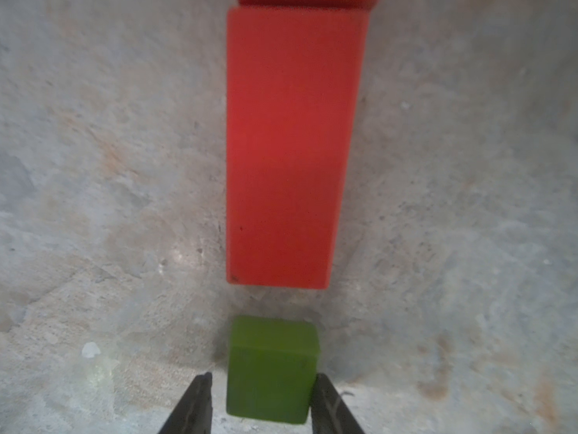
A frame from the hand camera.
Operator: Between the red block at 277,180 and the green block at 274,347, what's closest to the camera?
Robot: Pretty sure it's the red block.
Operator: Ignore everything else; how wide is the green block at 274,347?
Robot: About 2.9 centimeters, judging by the image.
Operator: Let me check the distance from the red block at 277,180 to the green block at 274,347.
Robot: Around 5.1 centimeters, point to point.
